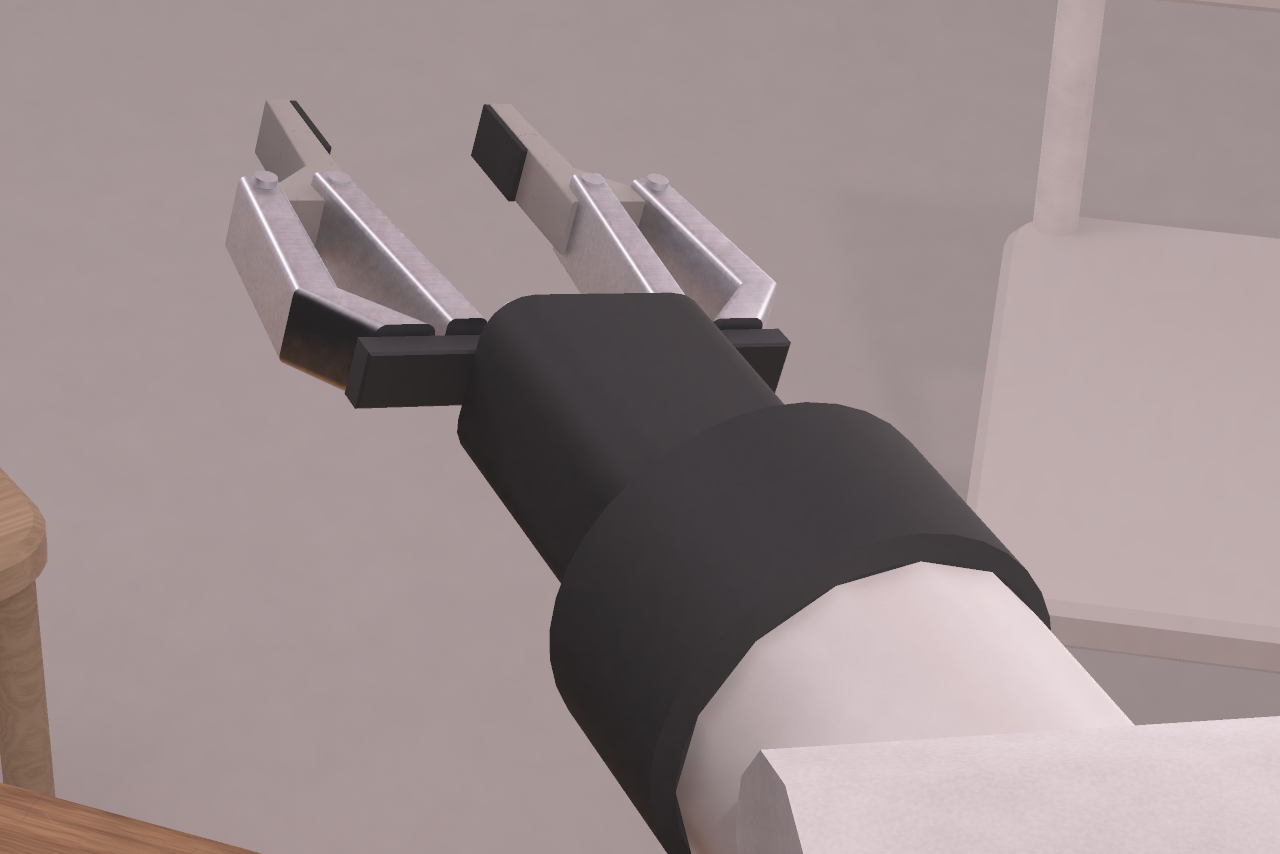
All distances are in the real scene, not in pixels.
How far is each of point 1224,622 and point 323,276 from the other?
1169 mm

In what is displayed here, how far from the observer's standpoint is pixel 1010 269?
1.971 metres

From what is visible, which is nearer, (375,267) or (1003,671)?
(1003,671)

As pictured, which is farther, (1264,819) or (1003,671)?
(1003,671)

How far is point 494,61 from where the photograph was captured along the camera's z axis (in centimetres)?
317.0

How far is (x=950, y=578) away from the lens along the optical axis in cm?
49.1

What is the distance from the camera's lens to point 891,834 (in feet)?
1.405

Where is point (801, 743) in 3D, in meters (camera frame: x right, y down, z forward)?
(0.024, 0.046, 0.472)

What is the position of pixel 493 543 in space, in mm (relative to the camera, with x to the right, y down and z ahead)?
(-114, 91, 2499)

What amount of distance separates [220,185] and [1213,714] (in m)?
1.092

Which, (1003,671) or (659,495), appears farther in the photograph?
(659,495)

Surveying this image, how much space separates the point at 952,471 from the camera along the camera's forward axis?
8.533 ft

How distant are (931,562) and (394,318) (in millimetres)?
123

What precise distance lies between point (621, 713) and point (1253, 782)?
0.107 m

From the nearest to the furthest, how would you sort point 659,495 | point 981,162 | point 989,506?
point 659,495 → point 989,506 → point 981,162

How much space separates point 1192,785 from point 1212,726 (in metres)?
0.023

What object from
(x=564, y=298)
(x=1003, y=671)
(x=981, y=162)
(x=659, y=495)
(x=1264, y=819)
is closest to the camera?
(x=1264, y=819)

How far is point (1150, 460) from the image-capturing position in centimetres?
180.2

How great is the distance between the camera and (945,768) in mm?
442

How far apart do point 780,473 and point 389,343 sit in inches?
3.69

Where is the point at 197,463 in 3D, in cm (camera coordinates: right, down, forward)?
(-35.5, 2.9, 257.7)

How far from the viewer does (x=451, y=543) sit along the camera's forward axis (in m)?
2.497

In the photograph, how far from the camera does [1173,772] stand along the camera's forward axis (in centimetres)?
44.1
